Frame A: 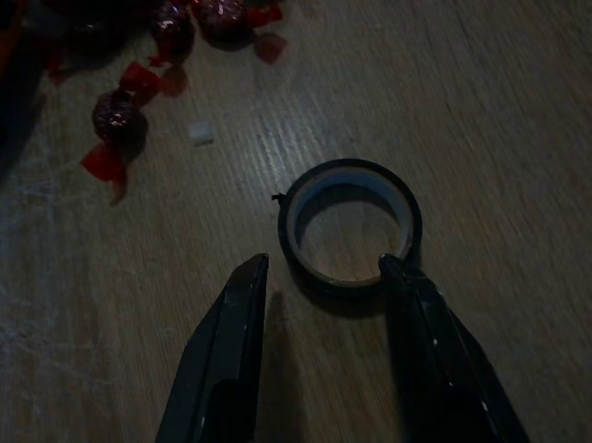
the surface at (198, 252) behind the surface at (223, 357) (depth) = 0.06 metres.
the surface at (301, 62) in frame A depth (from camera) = 0.15 metres.
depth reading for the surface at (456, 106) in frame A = 0.14 metres.
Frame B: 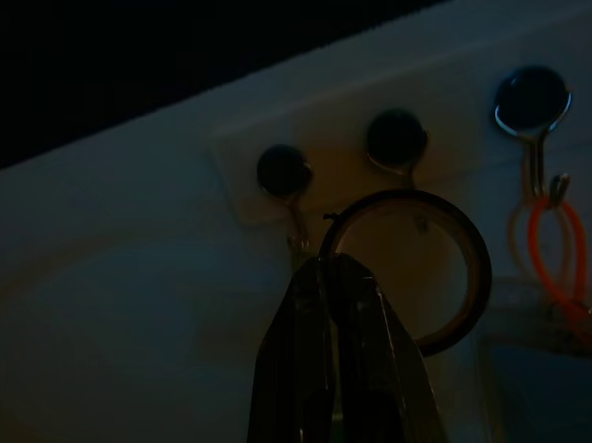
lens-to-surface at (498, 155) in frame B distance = 0.14 metres.
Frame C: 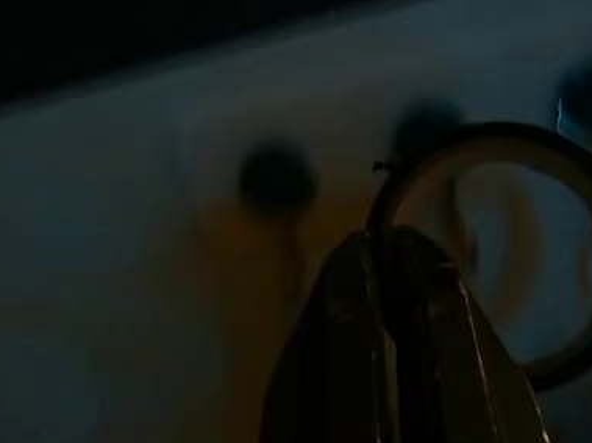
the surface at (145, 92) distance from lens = 0.17 metres.
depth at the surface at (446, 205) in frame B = 0.11 metres.
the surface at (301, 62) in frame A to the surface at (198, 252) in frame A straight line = 0.09 metres.
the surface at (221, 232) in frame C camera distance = 0.18 metres.
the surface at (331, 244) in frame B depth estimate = 0.12 metres.
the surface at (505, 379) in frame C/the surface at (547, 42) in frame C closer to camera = The surface at (505, 379) in frame C.
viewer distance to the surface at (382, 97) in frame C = 0.17 metres.
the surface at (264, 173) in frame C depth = 0.17 metres.
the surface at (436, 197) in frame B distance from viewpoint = 0.11 metres.
